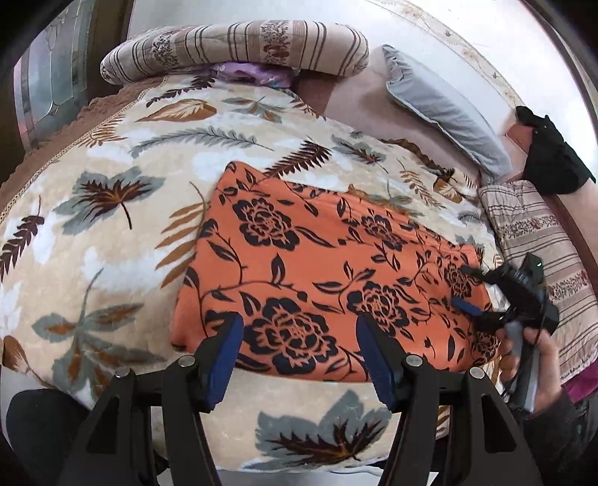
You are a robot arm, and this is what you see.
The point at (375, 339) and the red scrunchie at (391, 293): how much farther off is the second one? not in the image
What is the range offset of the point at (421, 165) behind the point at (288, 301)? 0.404 m
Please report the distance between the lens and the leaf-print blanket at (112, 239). 0.188 m
